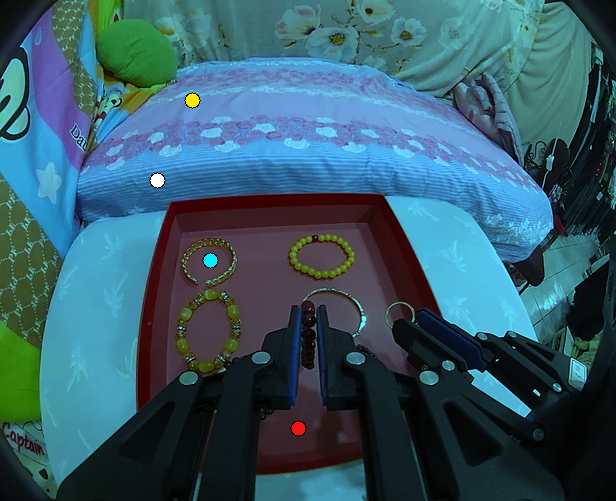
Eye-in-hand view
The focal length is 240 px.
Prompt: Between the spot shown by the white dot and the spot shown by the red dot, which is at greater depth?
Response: The spot shown by the white dot.

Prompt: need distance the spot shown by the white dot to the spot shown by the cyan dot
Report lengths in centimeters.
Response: 16.6 cm.

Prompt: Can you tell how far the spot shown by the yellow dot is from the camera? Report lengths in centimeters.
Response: 43.4 cm.

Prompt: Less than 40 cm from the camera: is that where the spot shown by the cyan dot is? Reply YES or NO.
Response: YES.

